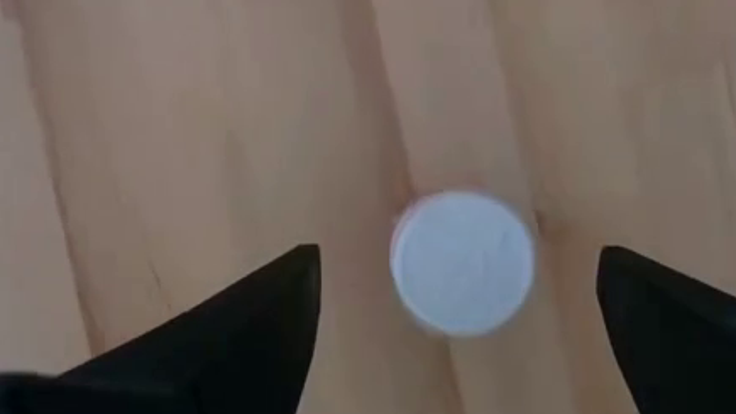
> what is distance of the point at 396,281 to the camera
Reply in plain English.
The point at 396,281 has a depth from the camera of 15.0cm.
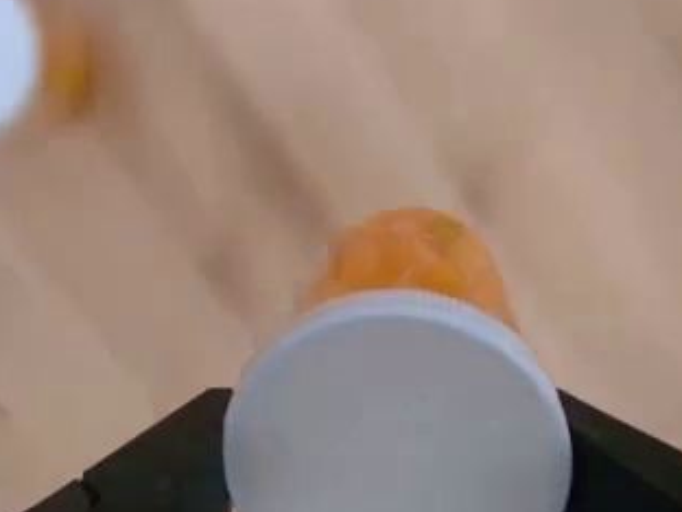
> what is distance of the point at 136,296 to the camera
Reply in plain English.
The point at 136,296 has a depth from the camera of 25.4cm.
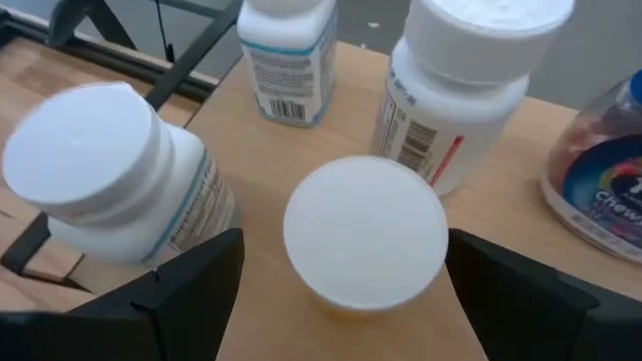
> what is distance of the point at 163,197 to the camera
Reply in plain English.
The point at 163,197 has a depth from the camera of 9.9cm.
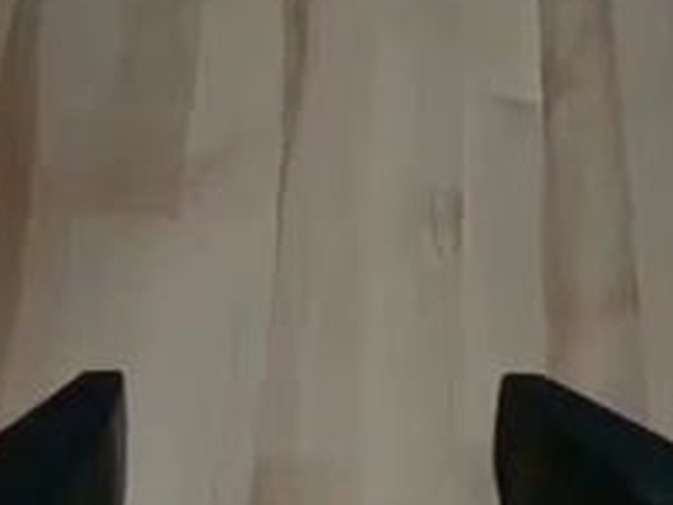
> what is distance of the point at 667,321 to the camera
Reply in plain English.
The point at 667,321 has a depth from the camera of 55.7cm.
